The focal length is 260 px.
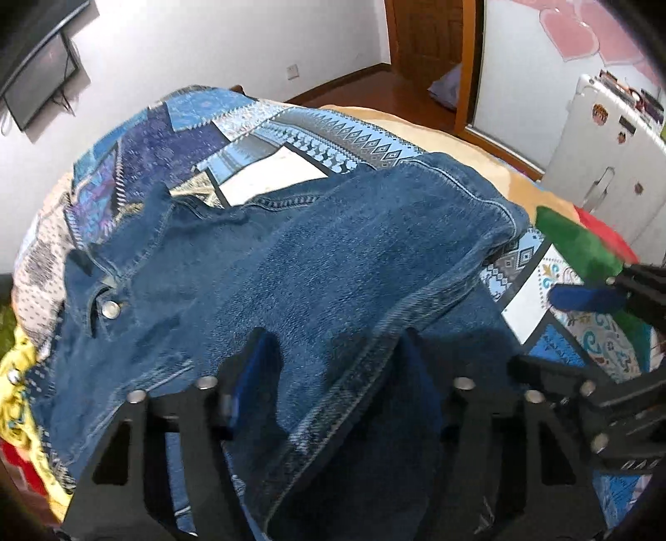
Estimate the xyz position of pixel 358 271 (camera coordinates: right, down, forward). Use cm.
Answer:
(1.2, 0.1, 12.4)

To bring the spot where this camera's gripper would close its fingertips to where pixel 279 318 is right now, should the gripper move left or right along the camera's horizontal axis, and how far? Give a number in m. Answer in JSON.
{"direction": "left", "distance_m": 0.027}

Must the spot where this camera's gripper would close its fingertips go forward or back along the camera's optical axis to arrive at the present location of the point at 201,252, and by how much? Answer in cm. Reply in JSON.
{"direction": "forward", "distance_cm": 5.8}

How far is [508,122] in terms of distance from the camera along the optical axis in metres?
0.744

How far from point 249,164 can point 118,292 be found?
0.201 metres

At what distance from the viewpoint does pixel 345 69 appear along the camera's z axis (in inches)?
56.43

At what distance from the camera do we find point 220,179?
0.288 meters

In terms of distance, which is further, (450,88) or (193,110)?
(450,88)

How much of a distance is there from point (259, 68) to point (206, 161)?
125.1cm

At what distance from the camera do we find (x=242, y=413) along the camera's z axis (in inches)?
2.63

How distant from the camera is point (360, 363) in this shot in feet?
0.353

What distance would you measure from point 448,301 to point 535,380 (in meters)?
0.064

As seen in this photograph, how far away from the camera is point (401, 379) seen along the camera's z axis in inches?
4.20

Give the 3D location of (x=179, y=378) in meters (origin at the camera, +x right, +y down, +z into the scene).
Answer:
(-0.104, 0.073, 0.139)

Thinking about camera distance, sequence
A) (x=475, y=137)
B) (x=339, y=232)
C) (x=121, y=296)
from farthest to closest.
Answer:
1. (x=475, y=137)
2. (x=121, y=296)
3. (x=339, y=232)

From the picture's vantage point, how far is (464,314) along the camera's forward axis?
0.127m

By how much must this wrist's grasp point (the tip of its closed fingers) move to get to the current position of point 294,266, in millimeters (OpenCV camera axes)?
(-21, -36, 5)

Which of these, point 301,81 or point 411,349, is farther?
point 301,81

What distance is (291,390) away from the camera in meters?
0.108

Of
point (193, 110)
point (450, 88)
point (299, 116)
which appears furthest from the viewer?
point (450, 88)

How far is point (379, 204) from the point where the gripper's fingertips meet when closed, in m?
0.079

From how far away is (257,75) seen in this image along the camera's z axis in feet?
3.641

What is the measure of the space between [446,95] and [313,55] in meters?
0.868

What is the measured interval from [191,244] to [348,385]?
0.170 meters

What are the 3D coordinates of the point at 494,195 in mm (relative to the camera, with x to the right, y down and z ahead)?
(110, -50, 146)

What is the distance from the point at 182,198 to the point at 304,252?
152 millimetres
